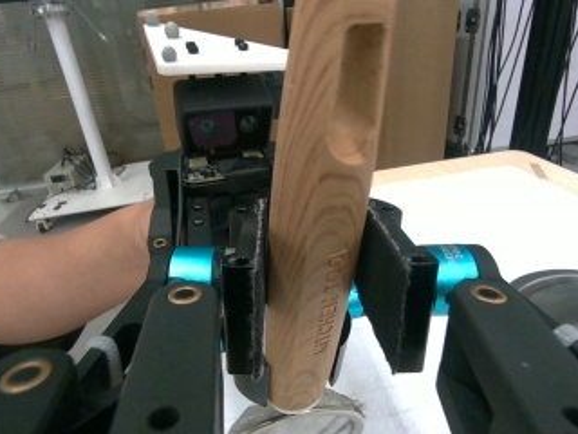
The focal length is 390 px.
<question>I need the actual distance from the wooden handle at (327, 199) to the surface at (508, 243), not the on-screen one. Use inches.</question>
<answer>16.5 in or so.</answer>
<question>please estimate depth for the wooden handle at (327, 199)
Use inches.</question>
<answer>3.0 in from the camera.</answer>
<question>Say the depth of the surface at (457, 123). Use inches.</question>
<answer>The surface at (457, 123) sits about 84.6 in away.</answer>
<question>Give me the direct distance from the surface at (320, 295) to the surface at (112, 198). Use inches.</question>
<answer>I get 82.6 in.</answer>
